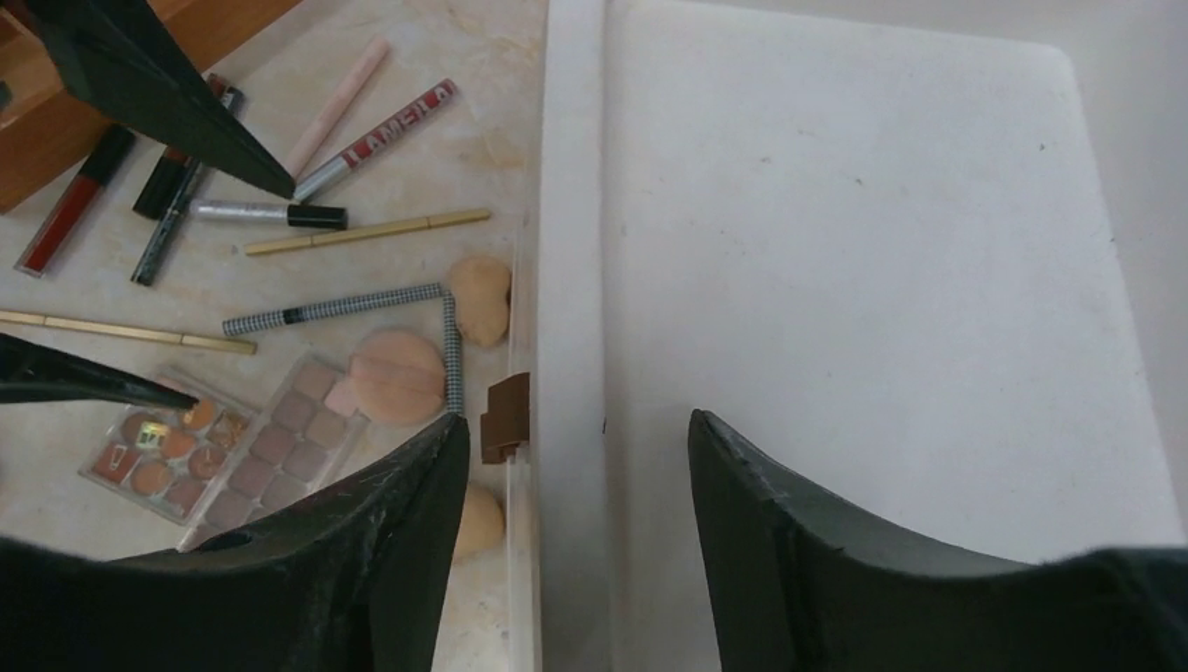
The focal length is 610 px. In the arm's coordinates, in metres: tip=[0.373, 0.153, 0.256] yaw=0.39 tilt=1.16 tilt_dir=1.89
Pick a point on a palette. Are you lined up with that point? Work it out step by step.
Palette: at (163, 455)
Going straight down, the gripper lands at: (578, 423)
Error right in the picture ≈ -0.199 m
Error up in the picture ≈ 0.010 m (as if seen from straight overhead; perspective puts the point's pixel below the landing spot)
Picture right, in the arm's axes = (cos(yaw), sin(yaw)) = (cos(0.39), sin(0.39)) = (0.925, 0.380)
Picture up, in the arm's axes = (-sin(yaw), cos(yaw)) = (-0.380, 0.925)
Move = error right * picture right + error up * picture up = -0.199 * (0.925, 0.380) + 0.010 * (-0.380, 0.925) = (-0.188, -0.066) m
Target = tip + move = (0.373, 0.153) + (-0.188, -0.066) = (0.185, 0.087) m
Distance to move = sqrt((-0.188)^2 + (-0.066)^2) = 0.199 m
Lined up (within 0.02 m)? 0.199 >= 0.02, so no
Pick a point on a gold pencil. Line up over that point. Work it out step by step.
Gold pencil: at (472, 216)
Going straight down, the gripper lands at: (578, 423)
Error right in the picture ≈ -0.036 m
Error up in the picture ≈ 0.171 m
Picture right, in the arm's axes = (cos(yaw), sin(yaw)) = (cos(0.39), sin(0.39)) = (0.925, 0.380)
Picture up, in the arm's axes = (-sin(yaw), cos(yaw)) = (-0.380, 0.925)
Move = error right * picture right + error up * picture up = -0.036 * (0.925, 0.380) + 0.171 * (-0.380, 0.925) = (-0.098, 0.144) m
Target = tip + move = (0.373, 0.153) + (-0.098, 0.144) = (0.275, 0.297) m
Distance to move = sqrt((-0.098)^2 + 0.144^2) = 0.174 m
Already lined up (within 0.02 m)? 0.174 >= 0.02, so no
